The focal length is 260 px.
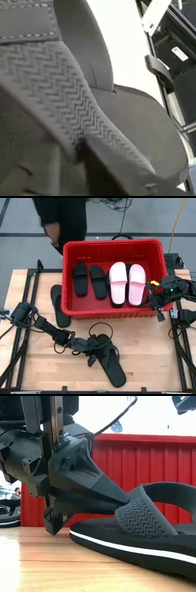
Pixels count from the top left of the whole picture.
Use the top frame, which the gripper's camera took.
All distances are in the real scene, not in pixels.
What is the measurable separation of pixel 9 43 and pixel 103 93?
0.413 feet

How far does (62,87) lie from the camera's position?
0.306 feet

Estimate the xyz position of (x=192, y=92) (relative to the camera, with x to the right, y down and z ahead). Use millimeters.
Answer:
(938, -58, 2887)

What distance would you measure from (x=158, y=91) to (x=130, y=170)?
26.4 cm

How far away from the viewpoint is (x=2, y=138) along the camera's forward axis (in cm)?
12.3

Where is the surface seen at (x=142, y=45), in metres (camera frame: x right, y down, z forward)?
(0.058, -0.071, 0.372)

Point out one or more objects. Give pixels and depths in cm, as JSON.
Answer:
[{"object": "thong strap", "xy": [61, 123], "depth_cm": 9.5}]

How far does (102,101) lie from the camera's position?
0.199 m

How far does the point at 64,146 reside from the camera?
0.316 ft

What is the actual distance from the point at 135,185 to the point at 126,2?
39.9cm

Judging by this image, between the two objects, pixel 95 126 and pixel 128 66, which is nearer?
pixel 95 126

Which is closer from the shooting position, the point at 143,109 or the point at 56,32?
the point at 56,32

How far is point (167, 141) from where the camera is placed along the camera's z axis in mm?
249

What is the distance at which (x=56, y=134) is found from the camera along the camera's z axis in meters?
0.094

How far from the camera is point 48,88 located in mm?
91

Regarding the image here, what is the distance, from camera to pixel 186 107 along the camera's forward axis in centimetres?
286.7

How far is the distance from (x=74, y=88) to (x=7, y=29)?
0.032 metres

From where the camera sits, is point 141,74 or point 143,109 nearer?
point 143,109
